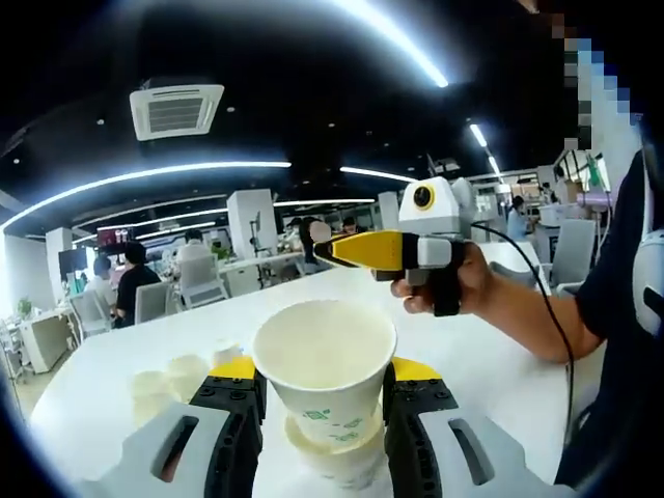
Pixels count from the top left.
[request] The spot at (174, 165): less than 1 metre from camera?
a: Yes b: No
[reply] b
[request] I want to know how far the white table at (488, 359) is from the ceiling air vent at (176, 110).
a: 2.79 metres b: 6.40 metres c: 1.84 metres d: 4.23 metres
[reply] a
[request] So how far away from us is the ceiling air vent at (176, 110) in this picture?
a: 0.14 metres b: 0.68 metres c: 1.47 metres d: 0.31 metres
[reply] c
